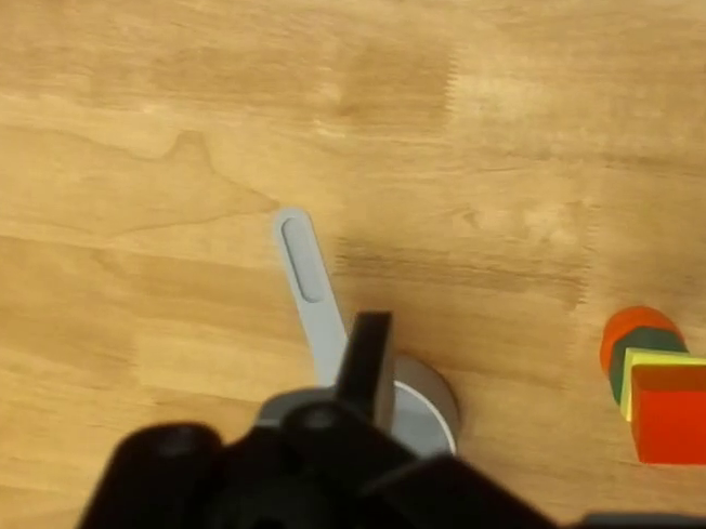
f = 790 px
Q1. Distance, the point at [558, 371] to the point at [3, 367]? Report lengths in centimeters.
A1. 32.2 cm

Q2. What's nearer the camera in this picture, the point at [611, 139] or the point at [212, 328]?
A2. The point at [611, 139]

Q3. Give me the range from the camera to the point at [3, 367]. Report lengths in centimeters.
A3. 49.8 cm

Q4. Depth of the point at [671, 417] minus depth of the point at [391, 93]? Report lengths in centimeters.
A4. -14.3 cm

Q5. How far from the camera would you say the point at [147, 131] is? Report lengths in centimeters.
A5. 44.7 cm

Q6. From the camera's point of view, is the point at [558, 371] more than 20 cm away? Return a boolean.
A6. True

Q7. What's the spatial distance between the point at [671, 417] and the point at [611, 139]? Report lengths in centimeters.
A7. 16.9 cm

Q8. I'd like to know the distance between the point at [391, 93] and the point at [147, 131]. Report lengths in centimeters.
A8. 13.6 cm

